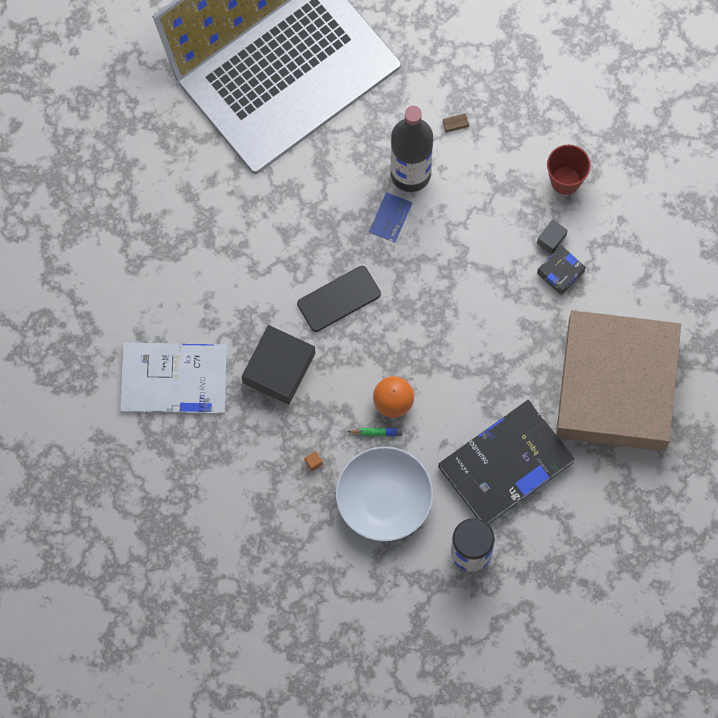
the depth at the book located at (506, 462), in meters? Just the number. 4.96
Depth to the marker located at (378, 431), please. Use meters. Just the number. 4.99
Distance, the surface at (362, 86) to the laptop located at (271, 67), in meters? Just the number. 0.18
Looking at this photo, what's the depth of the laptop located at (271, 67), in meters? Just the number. 5.19
